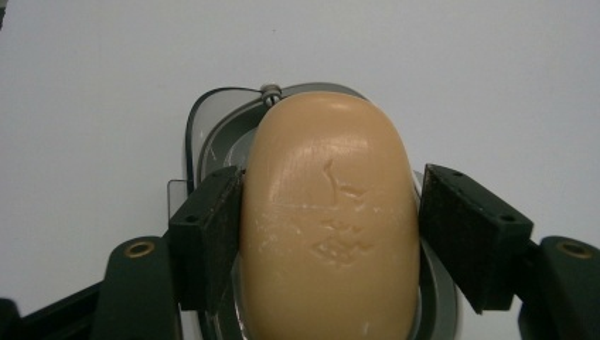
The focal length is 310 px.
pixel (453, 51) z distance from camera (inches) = 9.4
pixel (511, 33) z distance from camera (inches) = 10.0
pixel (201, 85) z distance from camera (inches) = 8.3
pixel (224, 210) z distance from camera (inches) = 3.0
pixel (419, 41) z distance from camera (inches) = 9.6
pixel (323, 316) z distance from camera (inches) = 3.0
